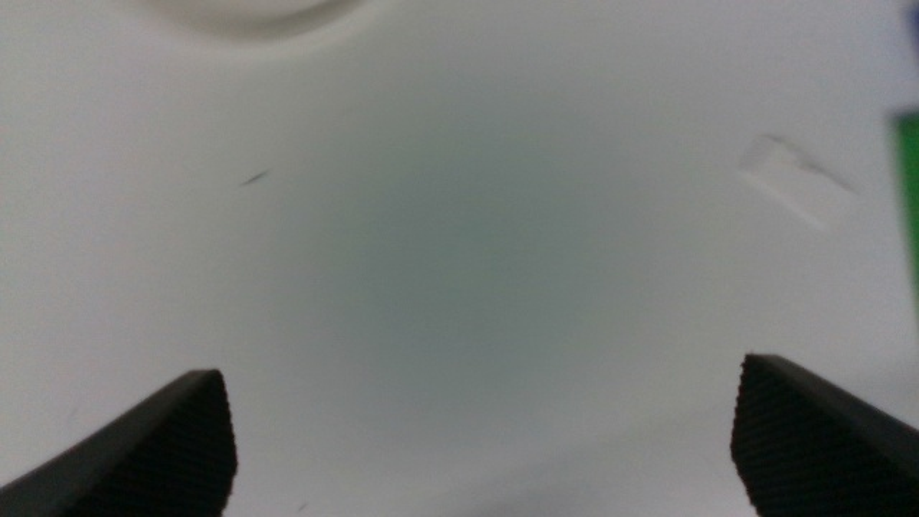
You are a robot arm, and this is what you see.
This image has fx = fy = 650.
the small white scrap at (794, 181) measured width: 2.6 cm.
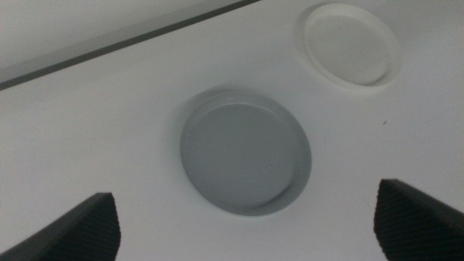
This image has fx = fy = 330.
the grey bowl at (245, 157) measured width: 18.8 cm.
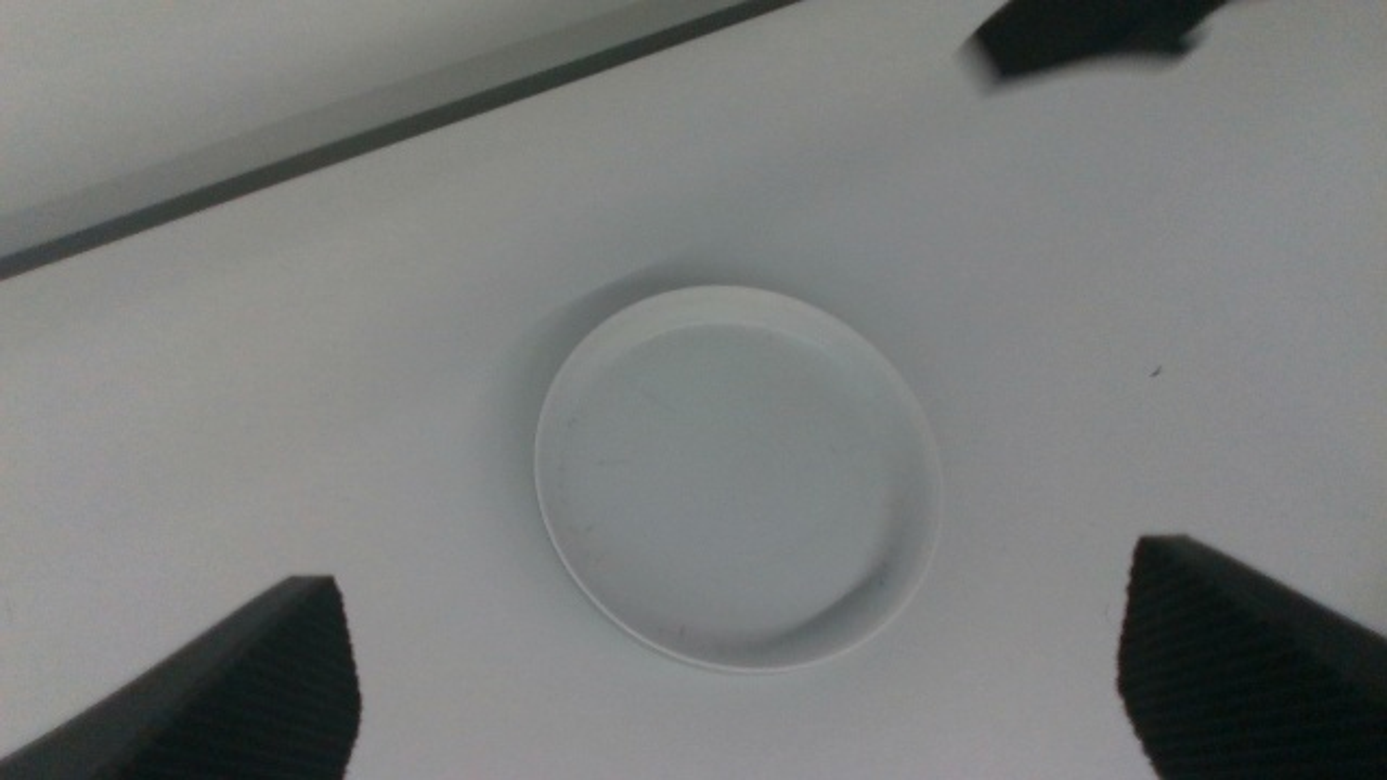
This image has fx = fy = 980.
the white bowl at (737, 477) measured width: 19.2 cm.
